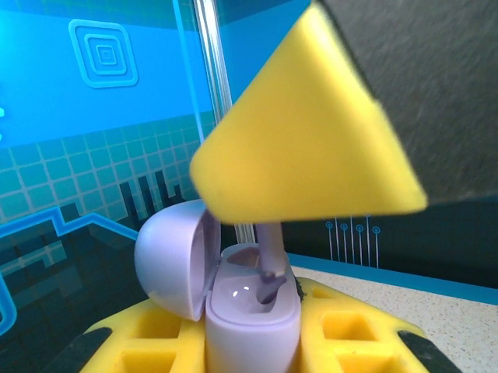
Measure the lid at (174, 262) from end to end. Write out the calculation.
Real size ~ 2.6 cm
Endpoints: (161, 307), (192, 201)
Apparent size = sqrt((192 - 161)**2 + (307 - 201)**2) = 110 px
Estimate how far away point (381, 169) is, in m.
0.044
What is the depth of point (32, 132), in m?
0.469
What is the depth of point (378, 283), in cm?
63.8
